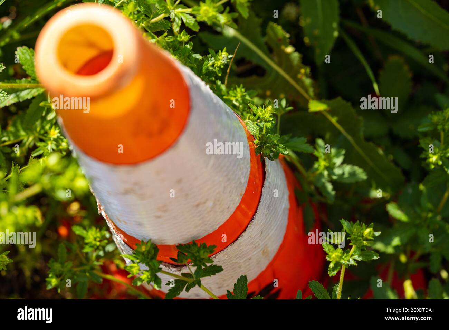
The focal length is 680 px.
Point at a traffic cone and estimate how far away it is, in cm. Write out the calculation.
Pixel: (172, 156)
Opposite edges: (46, 24), (296, 291)
Size in the image = sqrt((296 - 46)^2 + (291 - 24)^2) = 366 px
Actual size ≈ 28.1 cm
Depth = focal length * actual size / size in the image = 680 * 28.1 / 366 = 52.2 cm
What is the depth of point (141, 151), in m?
0.492
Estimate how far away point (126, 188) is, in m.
0.520
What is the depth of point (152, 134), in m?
0.488
